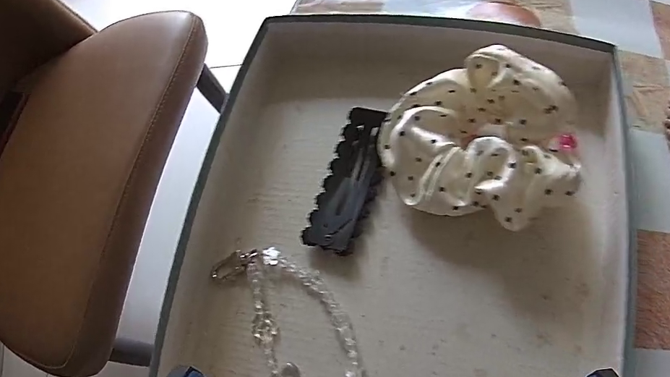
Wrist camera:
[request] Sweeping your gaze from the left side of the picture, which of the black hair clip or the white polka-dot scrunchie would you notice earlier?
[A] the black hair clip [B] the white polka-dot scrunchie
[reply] A
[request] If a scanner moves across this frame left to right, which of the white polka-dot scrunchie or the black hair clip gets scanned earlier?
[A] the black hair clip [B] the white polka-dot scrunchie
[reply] A
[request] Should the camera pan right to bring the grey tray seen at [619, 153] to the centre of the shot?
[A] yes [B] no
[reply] A
